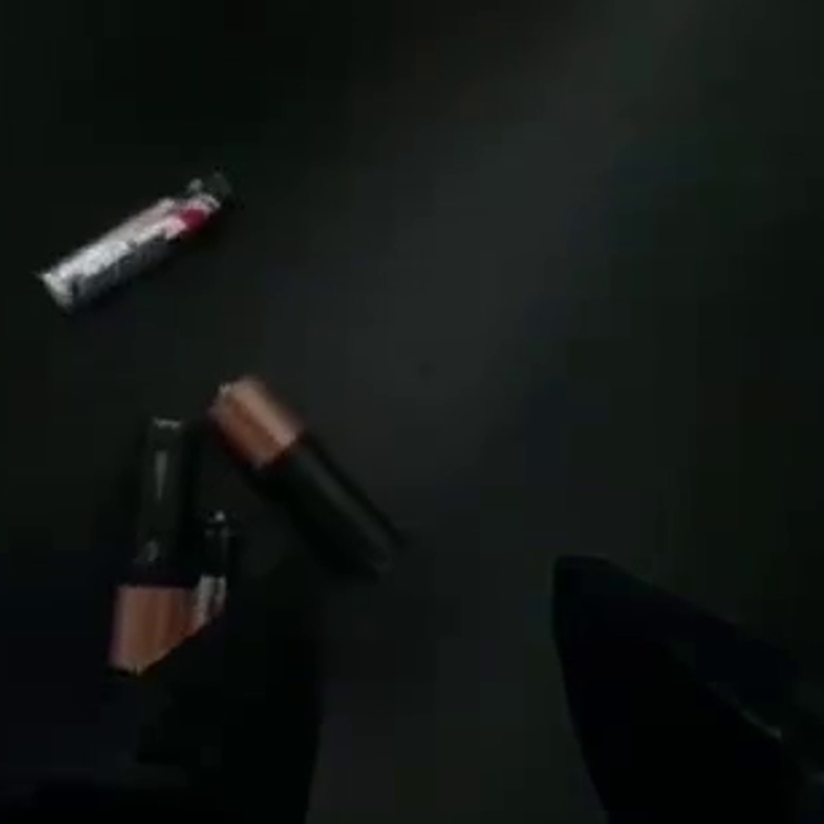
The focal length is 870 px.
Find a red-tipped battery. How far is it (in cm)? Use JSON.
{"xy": [146, 237], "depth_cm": 18.2}
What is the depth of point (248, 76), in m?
0.197
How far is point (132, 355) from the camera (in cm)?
18.6
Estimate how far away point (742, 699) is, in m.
0.068
